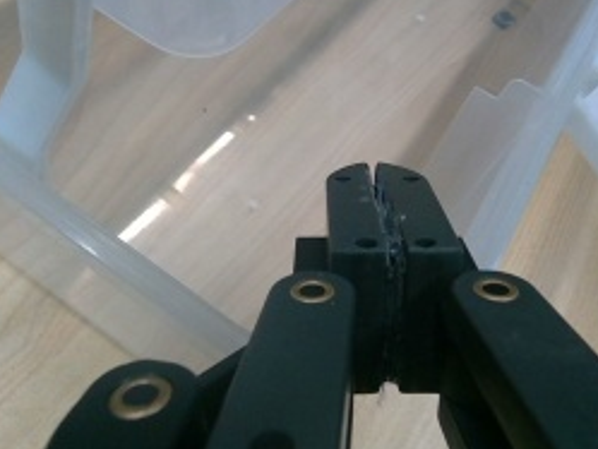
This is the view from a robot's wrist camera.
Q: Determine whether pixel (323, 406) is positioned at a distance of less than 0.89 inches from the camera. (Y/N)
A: N
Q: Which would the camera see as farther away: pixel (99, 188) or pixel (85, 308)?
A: pixel (99, 188)
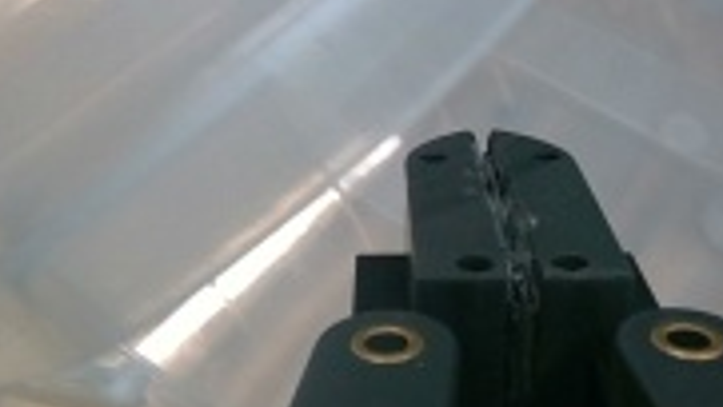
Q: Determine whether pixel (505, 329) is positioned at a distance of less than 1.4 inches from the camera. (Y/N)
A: N
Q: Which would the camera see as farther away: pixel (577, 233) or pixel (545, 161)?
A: pixel (545, 161)
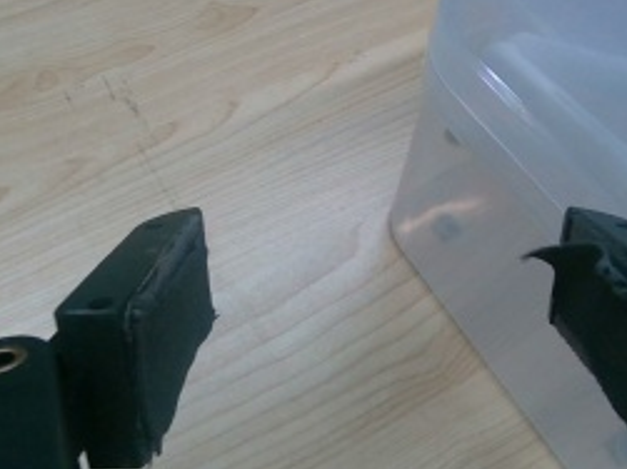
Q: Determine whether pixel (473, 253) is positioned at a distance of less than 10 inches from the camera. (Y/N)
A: Y
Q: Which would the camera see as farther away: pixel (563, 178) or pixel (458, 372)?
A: pixel (458, 372)
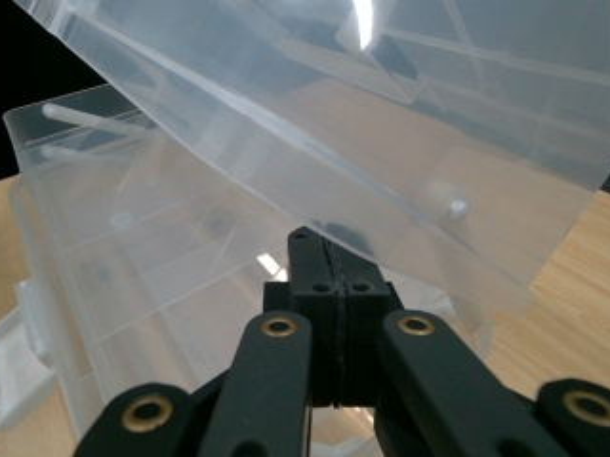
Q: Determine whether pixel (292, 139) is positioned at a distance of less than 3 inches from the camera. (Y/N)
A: N
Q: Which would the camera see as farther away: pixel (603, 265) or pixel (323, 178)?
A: pixel (603, 265)
